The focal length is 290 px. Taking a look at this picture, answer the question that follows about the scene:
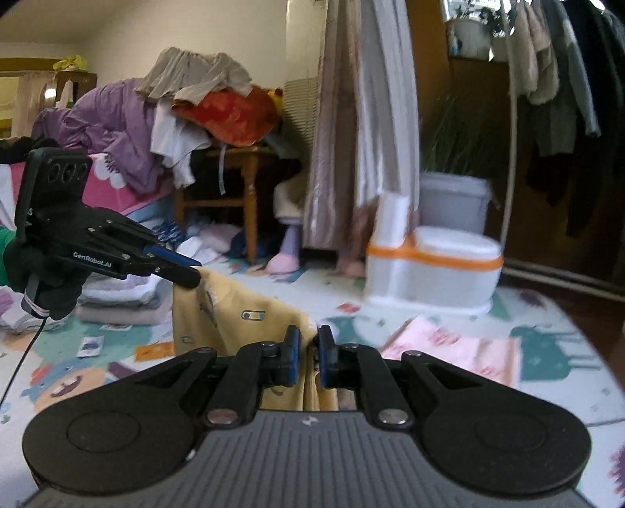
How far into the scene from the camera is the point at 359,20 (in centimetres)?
66.9

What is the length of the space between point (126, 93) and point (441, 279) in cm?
142.8

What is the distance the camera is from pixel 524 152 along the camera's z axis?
88.8 centimetres

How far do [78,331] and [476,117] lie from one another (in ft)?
5.04

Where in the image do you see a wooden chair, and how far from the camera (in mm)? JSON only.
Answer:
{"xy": [250, 202], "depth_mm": 983}

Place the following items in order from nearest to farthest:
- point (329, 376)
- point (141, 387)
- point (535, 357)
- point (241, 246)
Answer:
point (141, 387)
point (329, 376)
point (535, 357)
point (241, 246)

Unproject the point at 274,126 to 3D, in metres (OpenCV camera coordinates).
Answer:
(-0.140, -0.589, 1.169)

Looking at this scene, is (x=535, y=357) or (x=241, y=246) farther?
(x=241, y=246)

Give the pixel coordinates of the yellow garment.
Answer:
[231,316]

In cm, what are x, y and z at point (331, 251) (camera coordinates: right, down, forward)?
(9.3, -4.1, 109.3)

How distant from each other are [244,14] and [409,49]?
4.761ft

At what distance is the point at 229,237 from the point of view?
1210 mm

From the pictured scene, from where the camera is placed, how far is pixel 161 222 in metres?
1.15

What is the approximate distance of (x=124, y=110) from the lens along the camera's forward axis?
954mm

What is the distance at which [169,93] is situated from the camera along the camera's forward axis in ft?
2.83

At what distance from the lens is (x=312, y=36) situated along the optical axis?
106.0 centimetres

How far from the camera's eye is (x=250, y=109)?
3.296 ft

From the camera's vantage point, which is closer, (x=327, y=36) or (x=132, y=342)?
(x=132, y=342)

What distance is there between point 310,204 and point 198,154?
0.47 meters
